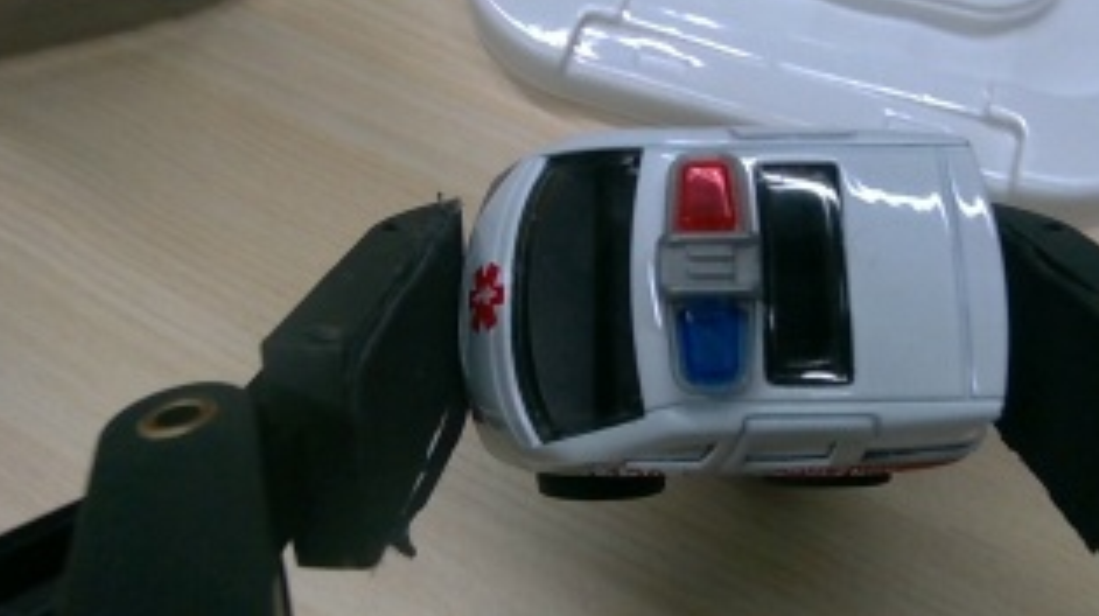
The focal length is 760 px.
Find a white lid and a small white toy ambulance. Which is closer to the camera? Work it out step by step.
White lid: at (1016, 15), depth ≈ 15.9 cm
Small white toy ambulance: at (736, 309), depth ≈ 7.3 cm
Depths: 7.3 < 15.9
Closer: small white toy ambulance
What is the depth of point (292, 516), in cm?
6.6
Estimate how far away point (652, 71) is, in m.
0.160
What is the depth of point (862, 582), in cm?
13.0
